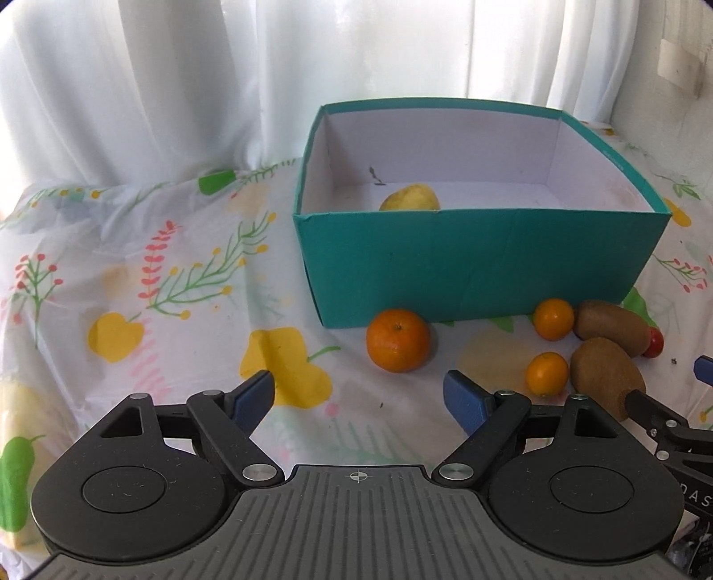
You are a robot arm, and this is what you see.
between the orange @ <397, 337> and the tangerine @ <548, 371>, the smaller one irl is the tangerine.
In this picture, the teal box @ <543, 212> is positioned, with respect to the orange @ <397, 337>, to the right.
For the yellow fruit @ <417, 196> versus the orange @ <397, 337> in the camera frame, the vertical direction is up.
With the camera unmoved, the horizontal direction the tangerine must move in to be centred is left.
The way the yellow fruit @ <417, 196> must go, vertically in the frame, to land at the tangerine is down.
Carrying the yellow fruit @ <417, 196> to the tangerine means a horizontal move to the right in the frame.
